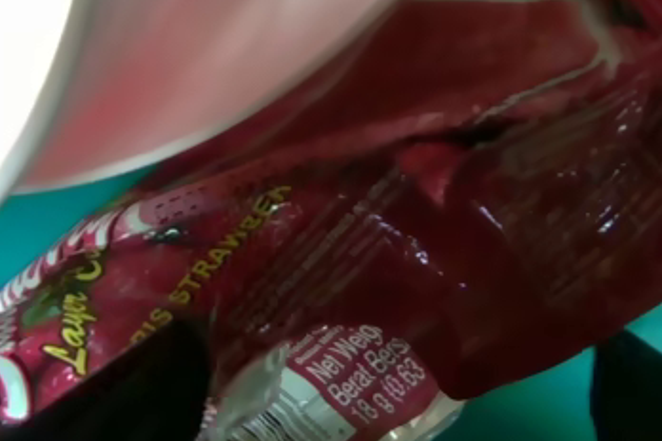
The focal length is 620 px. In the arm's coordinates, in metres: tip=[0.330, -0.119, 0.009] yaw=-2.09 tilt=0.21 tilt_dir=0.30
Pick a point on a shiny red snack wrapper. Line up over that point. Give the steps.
Shiny red snack wrapper: pixel (554, 137)
Going straight down, the gripper lands at: (394, 351)
Error right in the picture ~ 0.020 m
Error up in the picture ~ 0.037 m
Picture right, in the arm's axes = (cos(yaw), sin(yaw)) = (cos(-2.09), sin(-2.09)) = (-0.496, -0.868)
Picture up, in the arm's axes = (-sin(yaw), cos(yaw)) = (0.868, -0.496)
Move = error right * picture right + error up * picture up = 0.020 * (-0.496, -0.868) + 0.037 * (0.868, -0.496) = (0.022, -0.036) m
New position = tip + move = (0.330, -0.119) + (0.022, -0.036) = (0.352, -0.155) m
Distance to move = sqrt(0.022**2 + (-0.036)**2) = 0.042 m
Lined up to begin with (within 0.02 m)? 0.042 >= 0.02, so no
